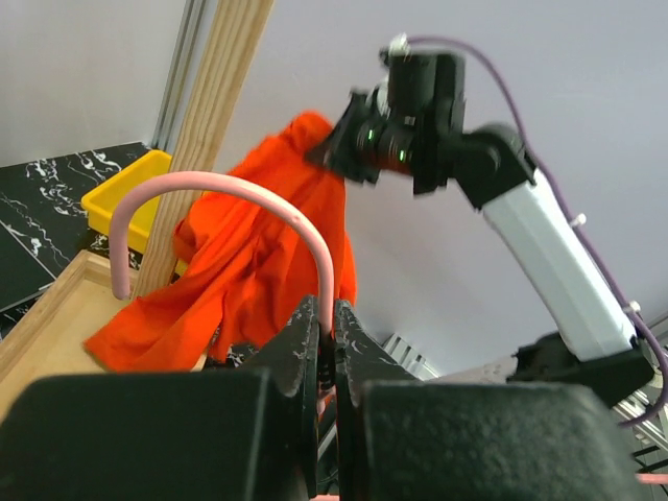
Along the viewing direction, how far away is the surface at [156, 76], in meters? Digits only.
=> 0.87
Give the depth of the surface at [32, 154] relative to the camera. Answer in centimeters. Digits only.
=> 76
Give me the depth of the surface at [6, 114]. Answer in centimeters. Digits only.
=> 67
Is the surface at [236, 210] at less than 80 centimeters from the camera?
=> Yes
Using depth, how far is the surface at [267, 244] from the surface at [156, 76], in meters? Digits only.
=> 0.58
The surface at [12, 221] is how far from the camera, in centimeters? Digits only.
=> 66
